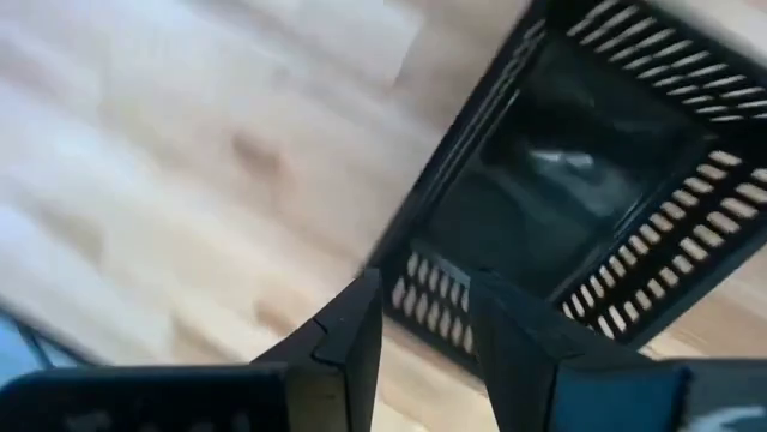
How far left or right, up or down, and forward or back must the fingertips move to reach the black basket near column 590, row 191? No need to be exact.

For the jaws to reach the black basket near column 590, row 191, they need to travel 87mm to the right, 1mm up and 87mm forward.

